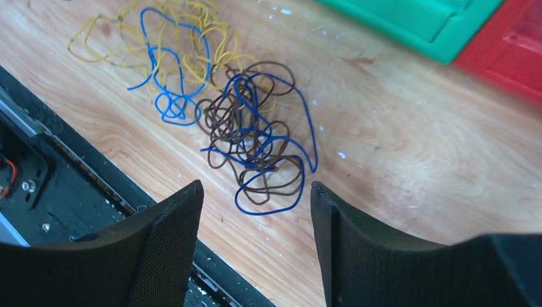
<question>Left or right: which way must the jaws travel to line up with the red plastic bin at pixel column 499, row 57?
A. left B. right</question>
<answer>B</answer>
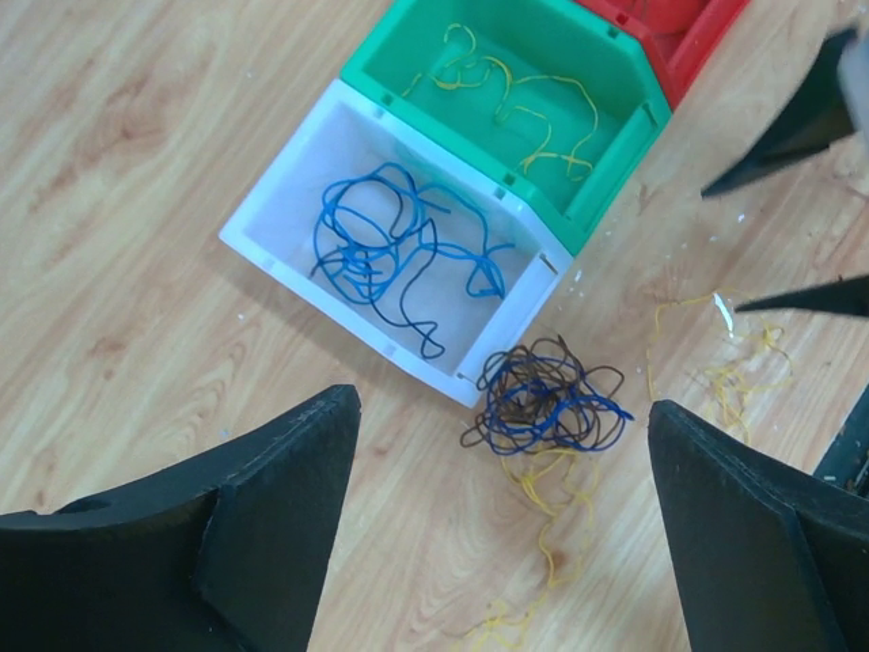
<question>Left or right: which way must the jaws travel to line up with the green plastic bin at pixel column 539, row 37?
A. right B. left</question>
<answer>A</answer>
